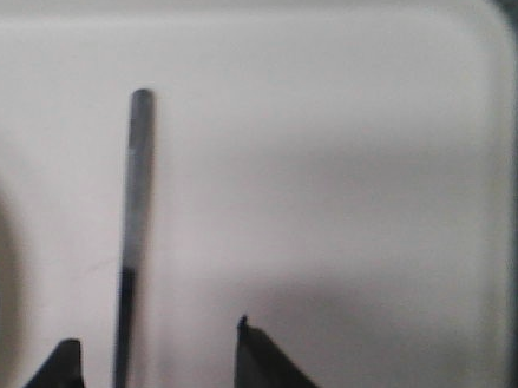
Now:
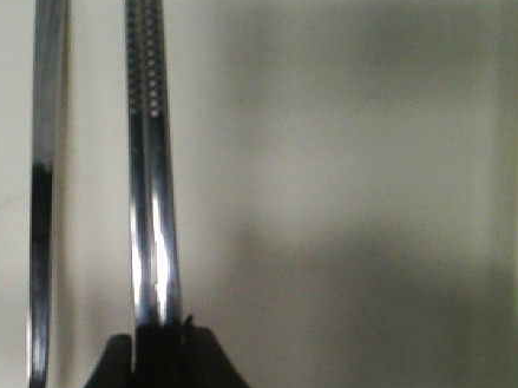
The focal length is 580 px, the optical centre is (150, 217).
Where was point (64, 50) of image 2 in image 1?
[149, 151]
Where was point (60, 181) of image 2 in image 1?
[142, 251]
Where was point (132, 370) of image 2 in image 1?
on the gripper
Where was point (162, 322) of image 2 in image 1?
moved
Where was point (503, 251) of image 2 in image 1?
[500, 317]
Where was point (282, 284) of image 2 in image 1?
[323, 340]
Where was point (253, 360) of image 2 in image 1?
out of view
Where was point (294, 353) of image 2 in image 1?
out of view
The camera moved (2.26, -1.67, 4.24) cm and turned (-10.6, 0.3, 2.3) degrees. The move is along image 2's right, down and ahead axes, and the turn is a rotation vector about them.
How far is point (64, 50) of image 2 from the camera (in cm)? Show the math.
In image 1: (149, 151)
Lens distortion: small
Without the rotation = (149, 151) rotated by (10.6, -0.3, -2.3) degrees = (141, 39)
Parallax in x = 141 - 64 = 77 px
Pixels from centre = 141 - 150 = -9 px
Depth = (focal length * move right - pixels from centre * move ahead) / parallax = (580 * 2.26 - (-9) * 4.24) / 77 = (1310.8 - (-38.16)) / 77 = 1348.96 / 77 = 17.5 cm
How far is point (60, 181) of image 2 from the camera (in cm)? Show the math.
In image 1: (142, 251)
Lens distortion: small
Without the rotation = (142, 251) rotated by (10.6, -0.3, -2.3) degrees = (138, 144)
Parallax in x = 138 - 60 = 78 px
Pixels from centre = 138 - 150 = -12 px
Depth = (focal length * move right - pixels from centre * move ahead) / parallax = (580 * 2.26 - (-12) * 4.24) / 78 = (1310.8 - (-50.88)) / 78 = 1361.68 / 78 = 17.5 cm
